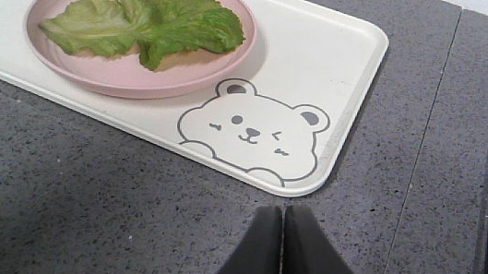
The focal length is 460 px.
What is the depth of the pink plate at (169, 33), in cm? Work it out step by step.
Actual size ≈ 19.2 cm
Opposite edges: (27, 33), (255, 33)
Size in the image = 255 - 27 = 228 px
Distance from the camera = focal length * actual size / size in the image = 460 * 19.2 / 228 = 38.7 cm
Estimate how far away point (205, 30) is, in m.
0.426
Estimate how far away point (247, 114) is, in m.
0.384
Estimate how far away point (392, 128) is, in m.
0.405
